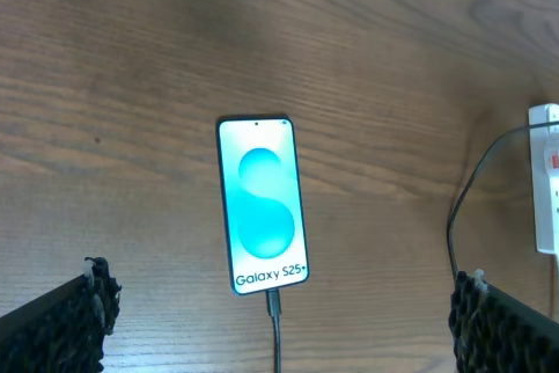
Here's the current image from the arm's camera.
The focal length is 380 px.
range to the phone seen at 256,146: 347 millimetres
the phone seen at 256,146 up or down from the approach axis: down
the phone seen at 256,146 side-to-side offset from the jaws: 28 millimetres left
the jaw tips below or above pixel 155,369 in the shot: above
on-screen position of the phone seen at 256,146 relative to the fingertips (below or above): above
